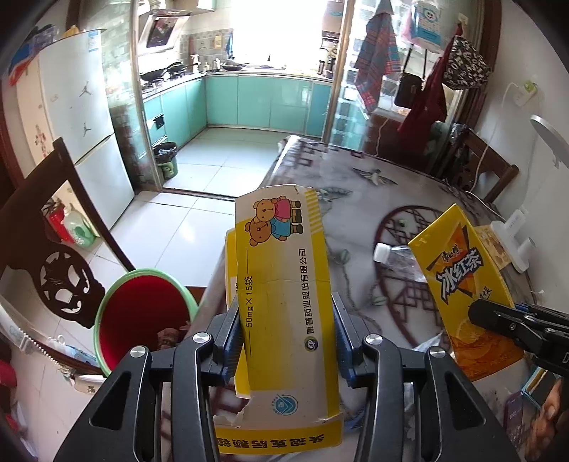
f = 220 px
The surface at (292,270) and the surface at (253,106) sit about 2.698 m from each other.
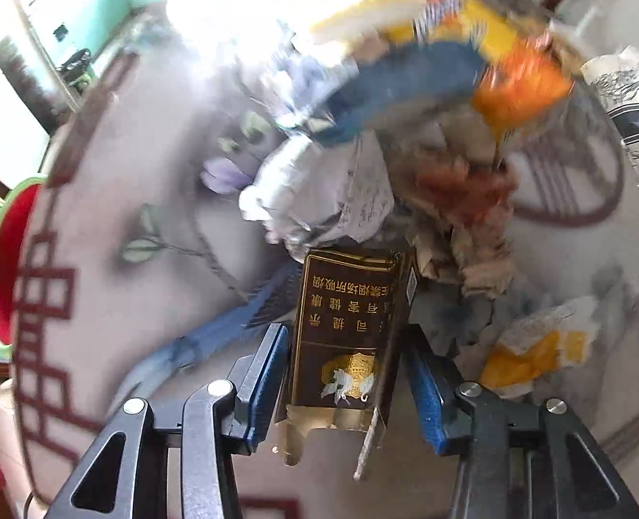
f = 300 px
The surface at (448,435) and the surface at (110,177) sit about 0.248 m from each other.
